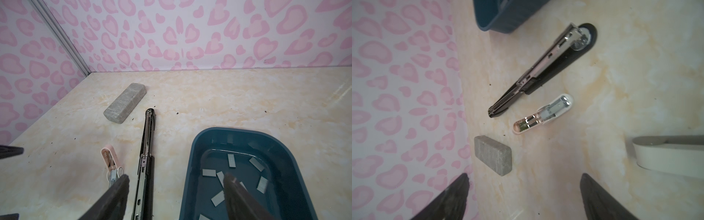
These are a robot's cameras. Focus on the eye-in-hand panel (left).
If I'm looking through this camera, how far away is the dark blue plastic tray seen at (228, 131)? [m]
0.25
how far the dark blue plastic tray seen at (228, 131) from the flat grey metal staple strips seen at (209, 172)
[m]
0.09
How much distance separates the camera from the flat grey metal staple strips seen at (209, 172)? [m]
0.25
Which is further off, the point at (205, 158) or the point at (218, 204)?
point at (205, 158)
Which has more distance from the camera: the point at (147, 29) or the point at (59, 179)?
point at (147, 29)
How far does the camera sit from the point at (50, 192)? [m]
0.30
What's the camera depth reading for the point at (37, 184)? [m]
0.32
